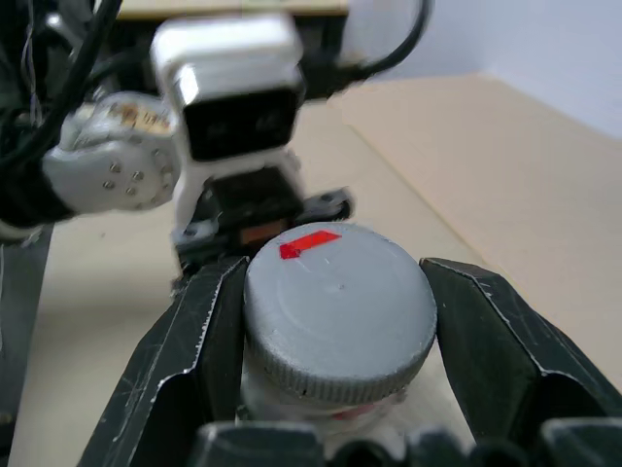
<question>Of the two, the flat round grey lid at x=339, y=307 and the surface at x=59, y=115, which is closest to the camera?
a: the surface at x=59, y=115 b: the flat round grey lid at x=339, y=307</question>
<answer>b: the flat round grey lid at x=339, y=307</answer>
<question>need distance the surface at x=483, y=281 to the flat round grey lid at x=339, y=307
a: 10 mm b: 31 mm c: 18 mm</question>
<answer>b: 31 mm</answer>
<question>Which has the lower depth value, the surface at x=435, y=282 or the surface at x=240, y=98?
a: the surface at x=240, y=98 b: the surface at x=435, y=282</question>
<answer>b: the surface at x=435, y=282</answer>
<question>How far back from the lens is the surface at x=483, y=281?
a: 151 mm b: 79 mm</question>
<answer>b: 79 mm</answer>
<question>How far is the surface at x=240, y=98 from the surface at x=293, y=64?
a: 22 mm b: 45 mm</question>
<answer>a: 22 mm</answer>
